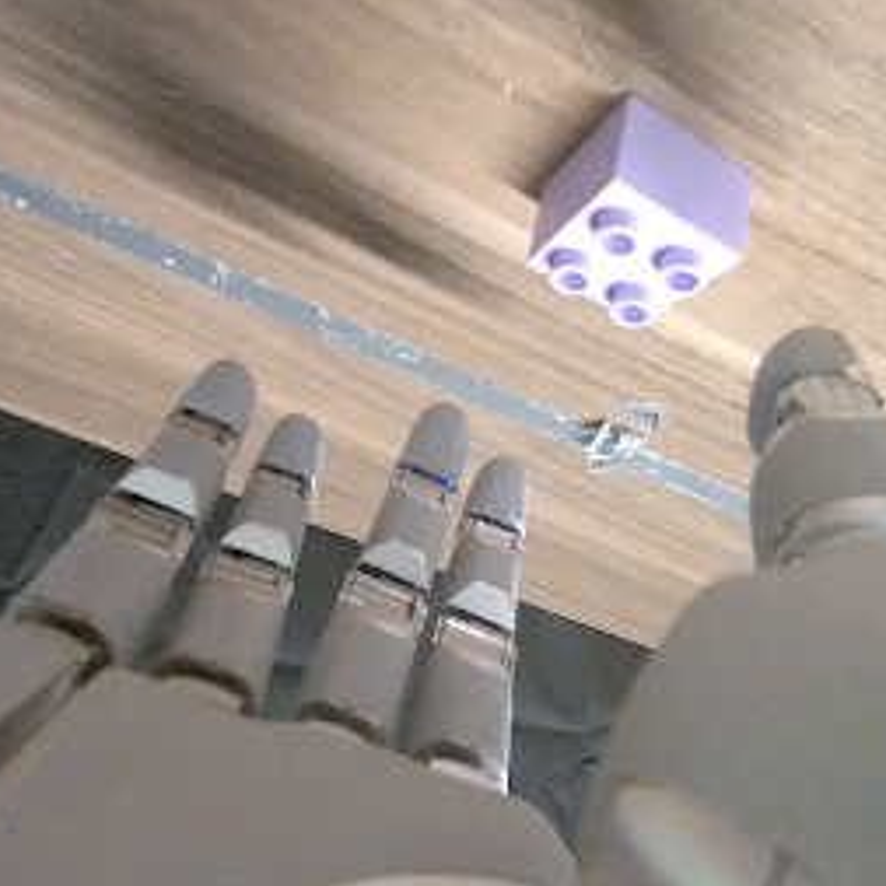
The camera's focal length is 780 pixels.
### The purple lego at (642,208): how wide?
The purple lego at (642,208) has a width of 0.04 m.

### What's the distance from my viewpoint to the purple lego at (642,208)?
By my estimate, the purple lego at (642,208) is 0.14 m from the camera.

